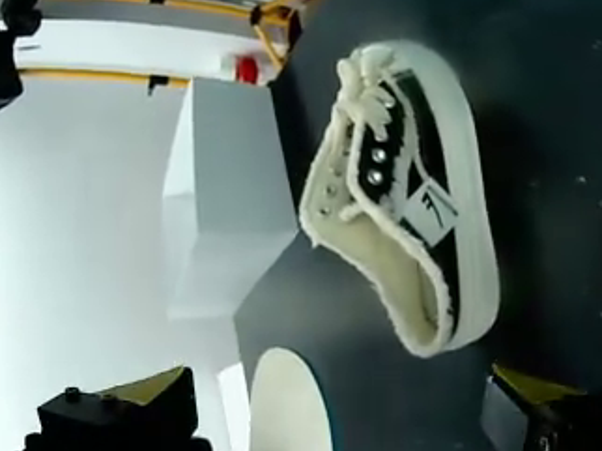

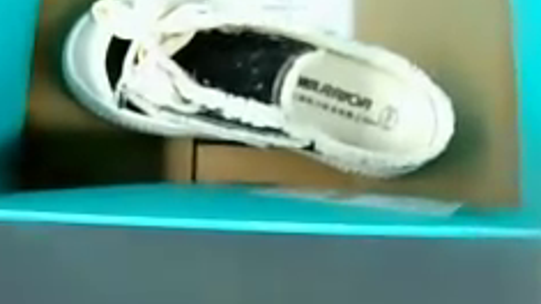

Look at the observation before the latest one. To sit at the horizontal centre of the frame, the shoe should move left.
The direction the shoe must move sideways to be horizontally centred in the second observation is right.
